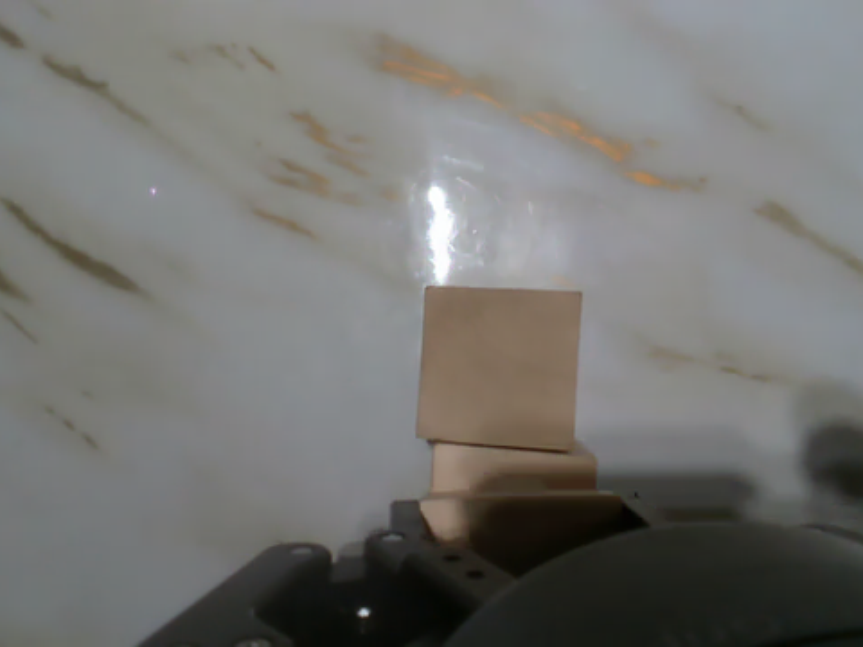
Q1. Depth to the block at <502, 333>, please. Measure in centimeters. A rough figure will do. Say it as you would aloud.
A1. twenty-five centimetres

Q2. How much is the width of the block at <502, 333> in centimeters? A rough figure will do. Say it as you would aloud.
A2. five centimetres

